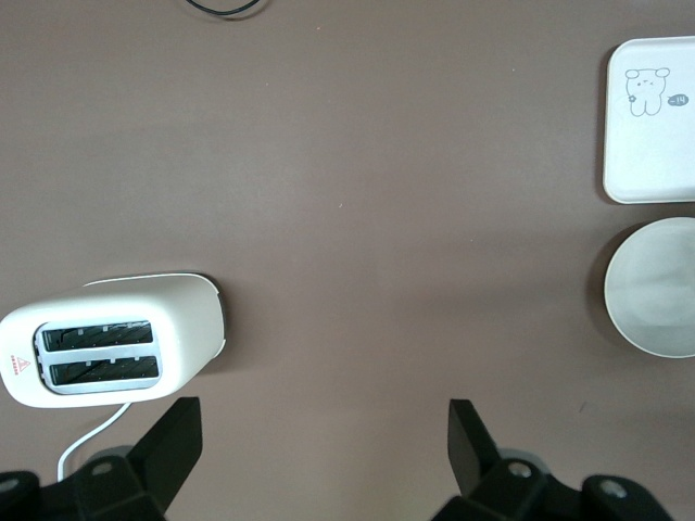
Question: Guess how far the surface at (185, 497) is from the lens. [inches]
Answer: Estimated at 26.2 in.

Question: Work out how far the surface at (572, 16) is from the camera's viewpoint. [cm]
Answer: It's roughly 56.9 cm from the lens.

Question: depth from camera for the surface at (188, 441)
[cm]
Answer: The camera is 14.1 cm from the surface at (188, 441).

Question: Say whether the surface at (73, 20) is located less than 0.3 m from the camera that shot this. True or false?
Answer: false

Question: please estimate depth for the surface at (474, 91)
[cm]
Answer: It's 58.2 cm away.

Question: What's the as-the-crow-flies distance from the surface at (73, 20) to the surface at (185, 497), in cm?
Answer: approx 72.4 cm

